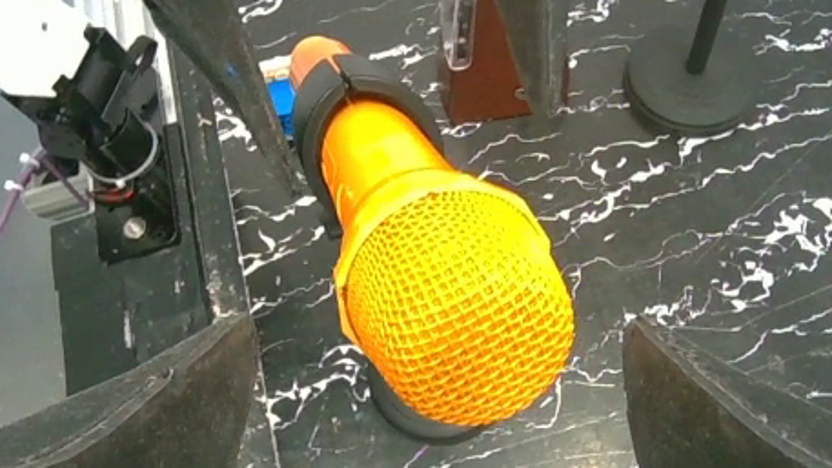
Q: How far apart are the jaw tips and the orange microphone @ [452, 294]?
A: Approx. 1.8 cm
